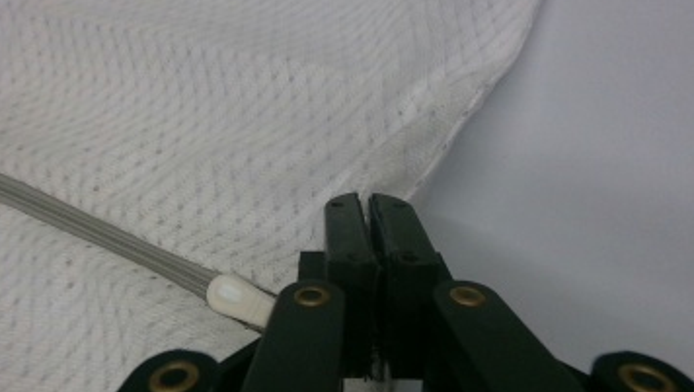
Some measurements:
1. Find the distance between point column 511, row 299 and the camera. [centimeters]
12.4 centimeters
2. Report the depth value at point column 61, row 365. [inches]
4.1 inches
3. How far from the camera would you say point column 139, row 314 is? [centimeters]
10.9 centimeters
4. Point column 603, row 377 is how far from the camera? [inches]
2.2 inches
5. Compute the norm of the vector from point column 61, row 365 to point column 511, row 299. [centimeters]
12.3 centimeters
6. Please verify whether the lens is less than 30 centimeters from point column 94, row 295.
Yes
